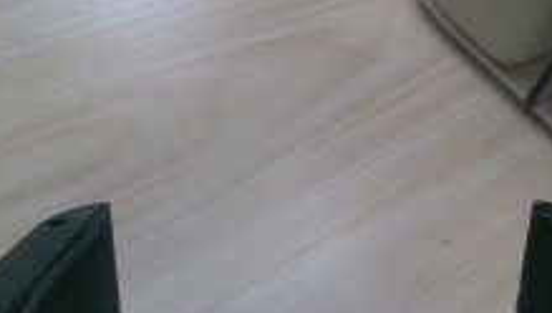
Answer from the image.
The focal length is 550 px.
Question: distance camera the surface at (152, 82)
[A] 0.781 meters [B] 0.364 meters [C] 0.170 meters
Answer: [C] 0.170 meters

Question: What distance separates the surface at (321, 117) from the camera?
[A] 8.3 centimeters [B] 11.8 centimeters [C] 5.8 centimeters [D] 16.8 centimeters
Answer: [D] 16.8 centimeters

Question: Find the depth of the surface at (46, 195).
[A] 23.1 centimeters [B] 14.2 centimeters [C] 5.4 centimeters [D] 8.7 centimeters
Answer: [B] 14.2 centimeters

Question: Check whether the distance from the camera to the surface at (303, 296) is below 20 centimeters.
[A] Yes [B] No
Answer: [A] Yes

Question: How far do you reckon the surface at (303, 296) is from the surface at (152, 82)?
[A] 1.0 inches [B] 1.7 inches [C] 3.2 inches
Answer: [C] 3.2 inches

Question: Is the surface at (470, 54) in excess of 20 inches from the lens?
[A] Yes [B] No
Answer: [B] No

